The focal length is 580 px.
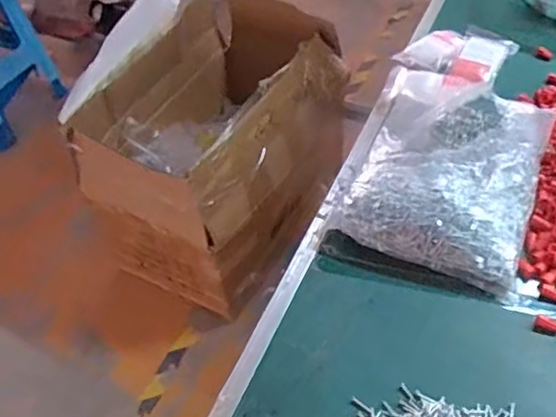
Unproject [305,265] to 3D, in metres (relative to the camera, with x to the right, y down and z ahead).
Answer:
(0.030, 0.062, 0.628)

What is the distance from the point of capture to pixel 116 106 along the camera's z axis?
4.562 feet

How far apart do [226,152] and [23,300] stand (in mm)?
859

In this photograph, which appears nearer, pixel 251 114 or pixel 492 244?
pixel 492 244

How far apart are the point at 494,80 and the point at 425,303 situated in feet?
1.270

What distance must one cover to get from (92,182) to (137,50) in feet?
1.072

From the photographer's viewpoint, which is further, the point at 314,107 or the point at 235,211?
the point at 314,107

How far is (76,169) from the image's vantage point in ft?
4.353

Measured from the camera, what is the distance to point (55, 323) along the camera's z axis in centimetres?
151.8

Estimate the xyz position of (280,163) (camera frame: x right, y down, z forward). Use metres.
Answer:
(0.006, -0.100, 1.316)

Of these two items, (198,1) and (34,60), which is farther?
(34,60)

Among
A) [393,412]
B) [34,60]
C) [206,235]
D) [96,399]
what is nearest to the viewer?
[393,412]

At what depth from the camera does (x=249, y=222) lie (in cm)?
127.2

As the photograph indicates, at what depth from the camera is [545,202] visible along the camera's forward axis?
0.627 m

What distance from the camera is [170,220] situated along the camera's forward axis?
4.191 ft

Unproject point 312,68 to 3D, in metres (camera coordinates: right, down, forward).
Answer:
(0.083, -0.333, 1.397)

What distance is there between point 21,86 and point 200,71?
27.65 inches

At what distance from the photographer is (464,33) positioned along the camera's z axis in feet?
2.864

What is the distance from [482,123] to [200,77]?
1.086 metres

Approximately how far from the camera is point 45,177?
1.912 m

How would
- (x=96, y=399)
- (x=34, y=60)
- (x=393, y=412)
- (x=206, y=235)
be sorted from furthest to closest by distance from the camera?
(x=34, y=60) → (x=96, y=399) → (x=206, y=235) → (x=393, y=412)

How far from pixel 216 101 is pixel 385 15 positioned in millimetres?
948

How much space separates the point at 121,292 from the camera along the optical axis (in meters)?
1.560
